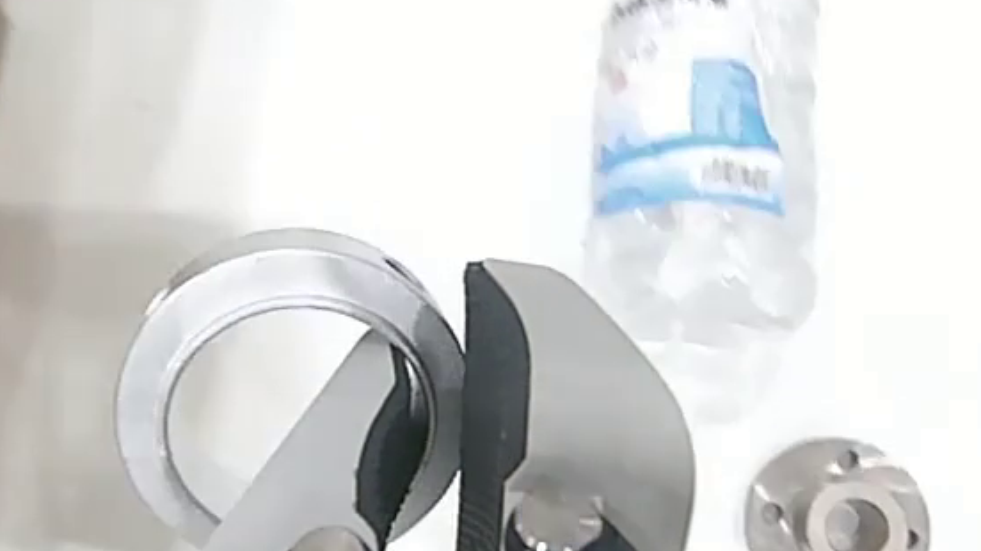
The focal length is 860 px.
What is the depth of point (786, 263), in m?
0.247
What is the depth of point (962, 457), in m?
0.280
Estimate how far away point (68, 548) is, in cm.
31.2
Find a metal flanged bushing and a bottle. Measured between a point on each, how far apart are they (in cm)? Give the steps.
Metal flanged bushing: pixel (837, 523), depth ≈ 27.4 cm
Bottle: pixel (702, 185), depth ≈ 23.9 cm
Gap in the image plane ≈ 11.4 cm
Depth gap = 27.4 - 23.9 = 3.5 cm
Straight-line distance = sqrt(gap in the image plane^2 + depth gap^2) = sqrt(11.4^2 + 3.5^2) = 11.9 cm
